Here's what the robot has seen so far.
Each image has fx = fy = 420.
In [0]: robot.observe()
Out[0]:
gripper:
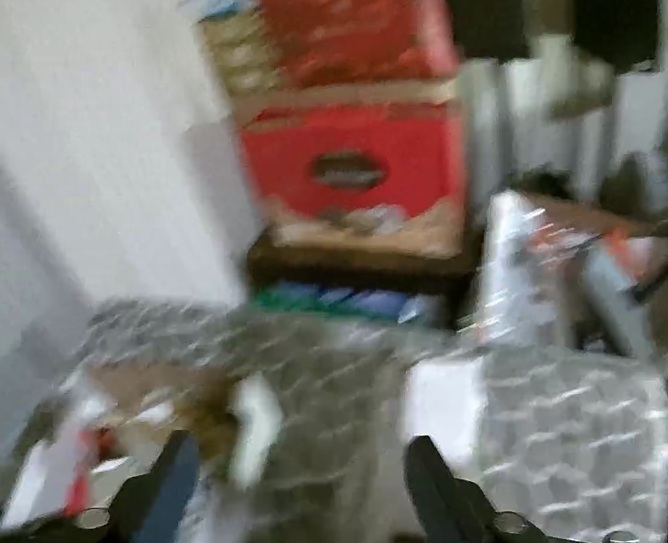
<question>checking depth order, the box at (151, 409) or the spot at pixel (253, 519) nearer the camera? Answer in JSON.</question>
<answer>{"answer": "spot at pixel (253, 519)"}</answer>
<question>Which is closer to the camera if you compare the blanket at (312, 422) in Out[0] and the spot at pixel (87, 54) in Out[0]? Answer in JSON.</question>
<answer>{"answer": "blanket at (312, 422) in Out[0]"}</answer>
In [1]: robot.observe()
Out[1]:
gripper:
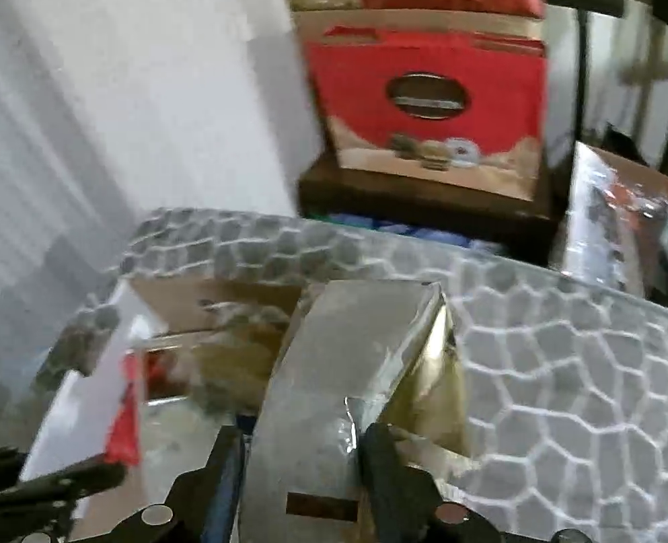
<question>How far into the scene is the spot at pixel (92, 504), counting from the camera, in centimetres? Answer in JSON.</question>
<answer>{"answer_cm": 21.6}</answer>
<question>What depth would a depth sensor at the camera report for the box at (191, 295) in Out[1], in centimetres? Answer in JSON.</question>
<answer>{"answer_cm": 26.8}</answer>
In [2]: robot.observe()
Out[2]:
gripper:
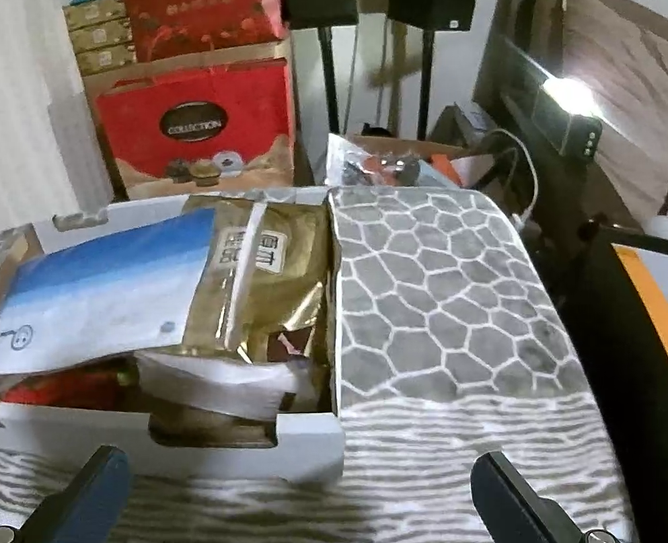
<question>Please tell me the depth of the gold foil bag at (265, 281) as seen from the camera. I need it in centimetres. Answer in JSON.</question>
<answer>{"answer_cm": 20.8}</answer>
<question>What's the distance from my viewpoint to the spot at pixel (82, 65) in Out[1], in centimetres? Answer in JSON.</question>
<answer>{"answer_cm": 31.9}</answer>
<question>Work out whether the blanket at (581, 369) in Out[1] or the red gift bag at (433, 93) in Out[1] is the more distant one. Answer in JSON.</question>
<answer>{"answer": "red gift bag"}</answer>
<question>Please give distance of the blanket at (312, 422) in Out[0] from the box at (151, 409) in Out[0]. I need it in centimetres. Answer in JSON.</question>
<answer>{"answer_cm": 12.7}</answer>
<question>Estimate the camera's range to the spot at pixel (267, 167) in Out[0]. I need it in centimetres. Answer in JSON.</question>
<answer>{"answer_cm": 65.5}</answer>
